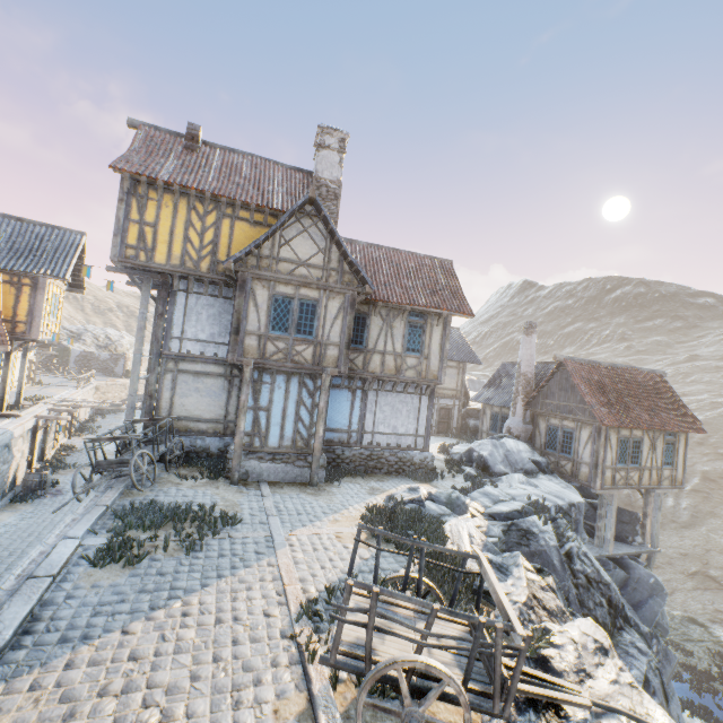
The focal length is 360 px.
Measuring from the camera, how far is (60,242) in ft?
61.9

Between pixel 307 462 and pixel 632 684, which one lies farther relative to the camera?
pixel 307 462

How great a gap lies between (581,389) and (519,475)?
5.44m

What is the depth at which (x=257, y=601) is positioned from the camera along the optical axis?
20.3ft

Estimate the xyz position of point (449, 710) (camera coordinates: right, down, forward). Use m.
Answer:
(1.10, 4.39, 4.55)

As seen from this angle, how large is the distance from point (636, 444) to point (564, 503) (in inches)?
283

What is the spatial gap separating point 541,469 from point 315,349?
12.6m

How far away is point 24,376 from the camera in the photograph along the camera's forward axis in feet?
65.0

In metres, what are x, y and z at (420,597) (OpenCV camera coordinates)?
(0.86, 3.41, 5.24)

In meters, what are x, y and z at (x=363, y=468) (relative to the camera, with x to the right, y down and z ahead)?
(0.07, 4.38, 14.84)

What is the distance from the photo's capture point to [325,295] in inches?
508

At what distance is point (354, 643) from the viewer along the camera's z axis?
4277mm

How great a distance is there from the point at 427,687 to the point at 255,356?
10.1m

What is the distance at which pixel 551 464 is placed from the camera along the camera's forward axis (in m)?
18.7

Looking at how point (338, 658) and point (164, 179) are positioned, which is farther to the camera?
point (164, 179)

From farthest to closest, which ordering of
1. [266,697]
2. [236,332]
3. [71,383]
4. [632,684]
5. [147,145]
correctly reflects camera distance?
[71,383] > [147,145] > [236,332] > [632,684] > [266,697]

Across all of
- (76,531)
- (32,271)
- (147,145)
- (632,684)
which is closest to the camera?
(632,684)

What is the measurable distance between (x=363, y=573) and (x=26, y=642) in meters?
5.25

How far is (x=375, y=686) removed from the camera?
15.2 ft

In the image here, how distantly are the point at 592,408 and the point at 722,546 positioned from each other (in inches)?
973

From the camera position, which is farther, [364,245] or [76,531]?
[364,245]

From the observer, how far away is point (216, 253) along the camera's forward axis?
13.4m

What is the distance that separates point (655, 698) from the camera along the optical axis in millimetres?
9609
